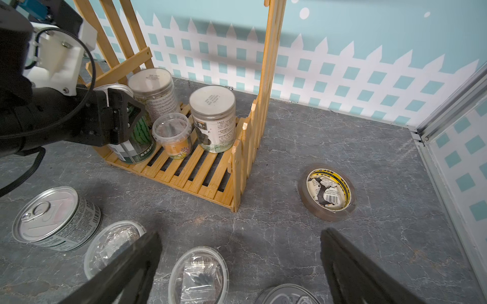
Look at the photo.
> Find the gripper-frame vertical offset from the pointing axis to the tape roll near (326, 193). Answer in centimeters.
It's 12.7 cm down.
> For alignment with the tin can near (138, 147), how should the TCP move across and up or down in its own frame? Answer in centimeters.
Move the gripper 19.0 cm left and 5.3 cm down.
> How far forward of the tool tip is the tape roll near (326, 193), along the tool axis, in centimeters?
About 18.8 cm.
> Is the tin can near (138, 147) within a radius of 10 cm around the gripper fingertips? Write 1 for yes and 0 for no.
0
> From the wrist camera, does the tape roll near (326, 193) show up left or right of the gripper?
Right, no doubt.
